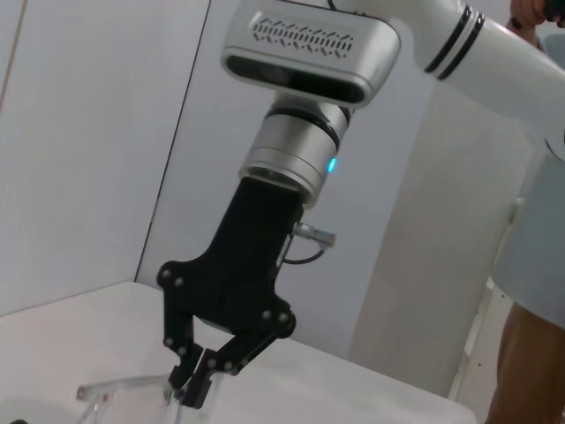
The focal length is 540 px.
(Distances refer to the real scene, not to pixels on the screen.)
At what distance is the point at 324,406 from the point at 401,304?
44.77 inches

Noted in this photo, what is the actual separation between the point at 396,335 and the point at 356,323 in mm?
933

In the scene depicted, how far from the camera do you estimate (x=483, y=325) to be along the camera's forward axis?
1853 millimetres

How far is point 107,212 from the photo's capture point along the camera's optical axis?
2.555 ft

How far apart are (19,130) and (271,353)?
442 mm

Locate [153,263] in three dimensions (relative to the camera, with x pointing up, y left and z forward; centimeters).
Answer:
(-8.4, 21.2, 92.5)

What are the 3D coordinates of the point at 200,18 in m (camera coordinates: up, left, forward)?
(0.318, 0.123, 0.880)

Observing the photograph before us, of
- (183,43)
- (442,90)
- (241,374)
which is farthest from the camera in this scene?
(442,90)

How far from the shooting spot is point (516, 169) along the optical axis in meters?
1.678

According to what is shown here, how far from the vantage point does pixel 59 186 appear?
65.7 cm

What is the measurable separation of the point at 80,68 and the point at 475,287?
1.455 metres

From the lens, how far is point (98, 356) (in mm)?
609

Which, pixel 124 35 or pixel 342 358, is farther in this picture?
pixel 342 358

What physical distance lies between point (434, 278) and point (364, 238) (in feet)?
3.099

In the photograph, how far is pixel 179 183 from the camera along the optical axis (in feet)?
3.003

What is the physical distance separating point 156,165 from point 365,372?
46.4 centimetres

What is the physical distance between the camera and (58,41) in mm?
583

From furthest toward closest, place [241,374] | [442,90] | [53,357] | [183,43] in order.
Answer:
[442,90] > [183,43] > [241,374] > [53,357]

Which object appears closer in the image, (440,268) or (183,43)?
(183,43)

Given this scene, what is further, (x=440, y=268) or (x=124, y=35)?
(x=440, y=268)

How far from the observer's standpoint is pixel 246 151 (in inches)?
35.29

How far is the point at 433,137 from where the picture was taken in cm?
169.9

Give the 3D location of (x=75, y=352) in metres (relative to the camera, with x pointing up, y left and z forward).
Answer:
(-0.154, 0.223, 0.602)
